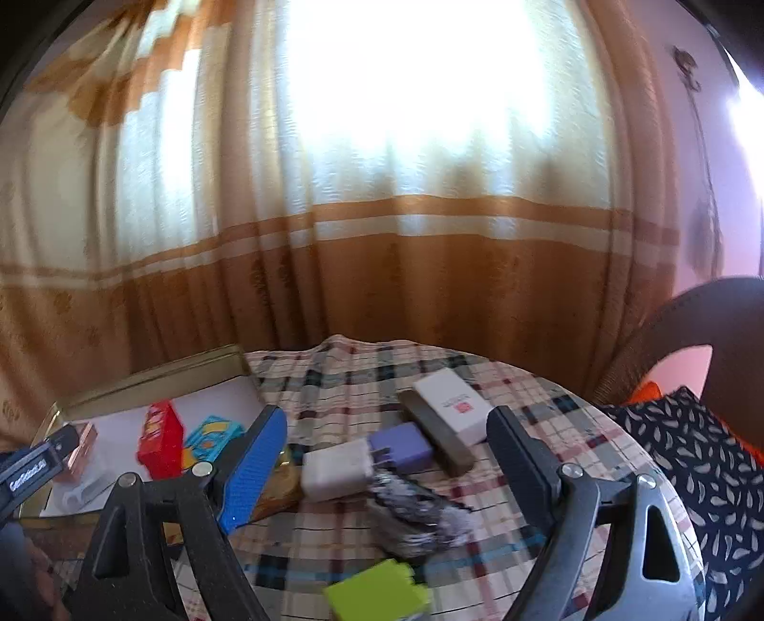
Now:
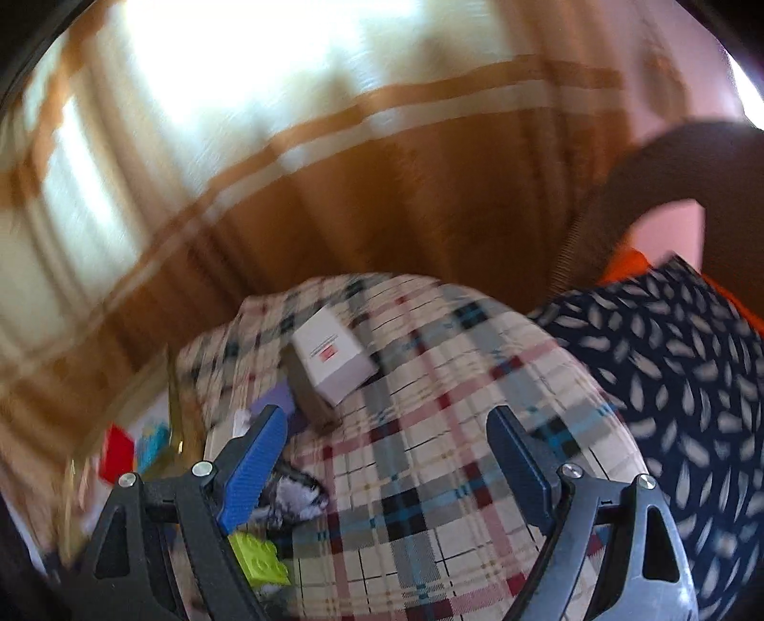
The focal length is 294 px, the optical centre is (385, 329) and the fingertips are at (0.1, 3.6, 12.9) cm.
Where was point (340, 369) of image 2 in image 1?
[479, 422]
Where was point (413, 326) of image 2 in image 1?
[523, 403]
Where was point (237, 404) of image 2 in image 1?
[329, 432]
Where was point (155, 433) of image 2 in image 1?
[230, 432]
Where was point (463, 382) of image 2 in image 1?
[570, 448]
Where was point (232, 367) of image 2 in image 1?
[315, 394]
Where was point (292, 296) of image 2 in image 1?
[385, 349]
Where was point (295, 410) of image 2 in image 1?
[432, 450]
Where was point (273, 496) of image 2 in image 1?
[436, 521]
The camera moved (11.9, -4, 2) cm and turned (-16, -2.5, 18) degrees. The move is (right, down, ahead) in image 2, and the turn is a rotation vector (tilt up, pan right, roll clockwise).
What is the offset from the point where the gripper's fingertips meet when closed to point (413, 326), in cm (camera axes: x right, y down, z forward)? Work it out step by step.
Match in image 1: (523, 403)
Lens distortion: too large to triangulate
Estimated depth ≈ 21.9 cm
Right of the camera = (x - centre x) * depth / focal length = (413 - 385) * 21.9 / 294 = 2.1 cm
Down from the camera = (y - centre y) * depth / focal length = (326 - 329) * 21.9 / 294 = -0.2 cm
From the fingertips = (right, down, depth) - fingertips = (2.1, -0.2, 21.9) - (0.1, 3.6, 12.9) = (2.0, -3.8, 9.0) cm
Between the fingers? no
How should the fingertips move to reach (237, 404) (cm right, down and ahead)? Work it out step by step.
Match in image 1: (329, 432)
Lens distortion: too large to triangulate
Estimated depth ≈ 24.3 cm
Right of the camera ≈ -13.8 cm
Down from the camera ≈ 6.9 cm
From the fingertips = (right, down, depth) - fingertips = (-13.8, 6.9, 24.3) - (0.1, 3.6, 12.9) = (-13.9, 3.3, 11.4) cm
Between the fingers? no
